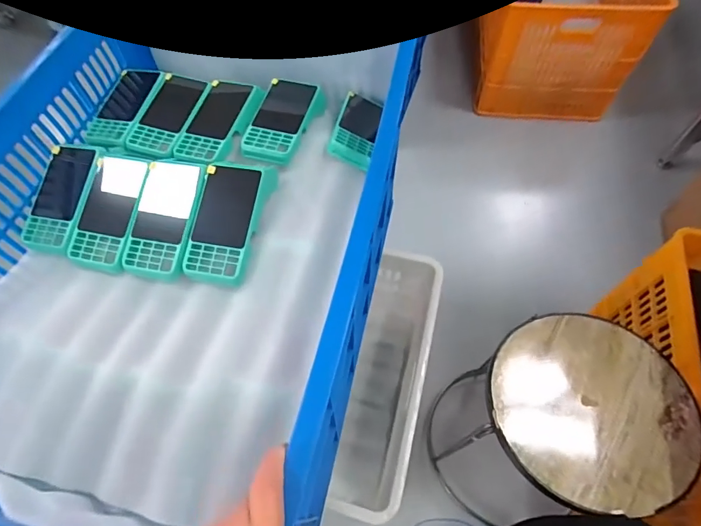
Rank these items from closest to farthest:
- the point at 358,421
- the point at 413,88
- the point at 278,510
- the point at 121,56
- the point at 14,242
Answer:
the point at 278,510 < the point at 14,242 < the point at 121,56 < the point at 358,421 < the point at 413,88

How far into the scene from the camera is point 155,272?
496 millimetres

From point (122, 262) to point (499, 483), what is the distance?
911 millimetres

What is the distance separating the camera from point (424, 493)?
98.1 cm

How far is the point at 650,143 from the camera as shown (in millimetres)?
1364

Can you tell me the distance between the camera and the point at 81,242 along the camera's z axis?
511mm

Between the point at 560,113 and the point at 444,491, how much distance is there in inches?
49.85

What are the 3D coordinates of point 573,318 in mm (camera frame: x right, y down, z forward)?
(355, 89, 712)

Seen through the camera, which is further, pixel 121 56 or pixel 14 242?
pixel 121 56

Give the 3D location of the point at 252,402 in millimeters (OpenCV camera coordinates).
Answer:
(-102, 143, 431)

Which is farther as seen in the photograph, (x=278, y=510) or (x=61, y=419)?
(x=61, y=419)

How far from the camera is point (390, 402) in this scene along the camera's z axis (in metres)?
0.97

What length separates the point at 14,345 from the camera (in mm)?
452

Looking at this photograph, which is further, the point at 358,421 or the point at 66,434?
the point at 358,421

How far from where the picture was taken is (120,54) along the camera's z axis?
666mm

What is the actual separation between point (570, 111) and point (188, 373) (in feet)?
5.06

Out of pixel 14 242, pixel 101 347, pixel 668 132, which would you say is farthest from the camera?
pixel 668 132

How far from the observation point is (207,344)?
1.497 feet

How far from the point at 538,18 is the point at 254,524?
152.1 cm

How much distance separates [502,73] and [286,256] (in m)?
1.25

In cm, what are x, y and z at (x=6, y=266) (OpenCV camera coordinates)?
(-44.1, 0.4, 51.7)

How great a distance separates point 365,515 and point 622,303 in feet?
2.50

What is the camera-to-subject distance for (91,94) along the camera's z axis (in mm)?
610
